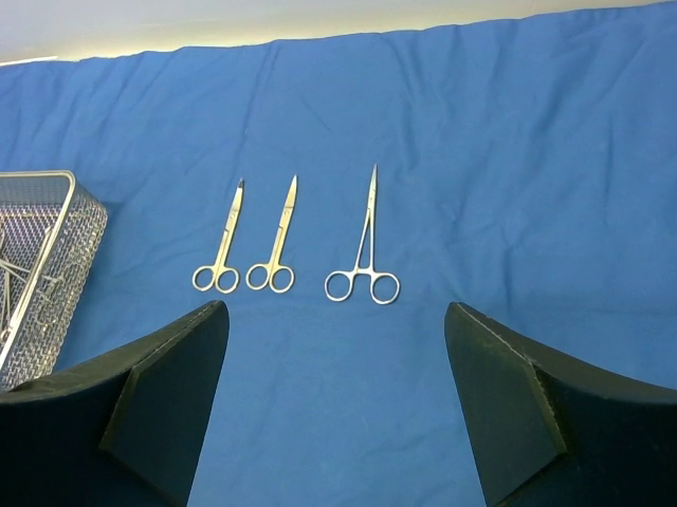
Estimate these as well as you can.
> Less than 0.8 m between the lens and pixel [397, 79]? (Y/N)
Y.
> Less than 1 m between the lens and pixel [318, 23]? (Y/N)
Y.
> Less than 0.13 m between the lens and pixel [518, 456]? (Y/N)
Y.
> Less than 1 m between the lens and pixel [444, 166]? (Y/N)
Y.
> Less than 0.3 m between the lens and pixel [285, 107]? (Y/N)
N.
